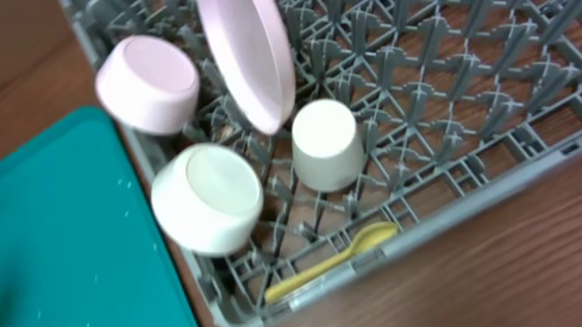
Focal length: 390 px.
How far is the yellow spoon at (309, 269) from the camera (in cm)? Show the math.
True size ~ 15.8 cm
Edge pixels: (264, 294), (393, 224)
Apparent size = sqrt((393 - 264)**2 + (294 - 224)**2) = 147 px
Distance = focal length * true size / apparent size = 390 * 15.8 / 147 = 41.9 cm
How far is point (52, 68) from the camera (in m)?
0.604
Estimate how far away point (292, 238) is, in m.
0.453
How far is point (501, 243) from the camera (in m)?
0.396
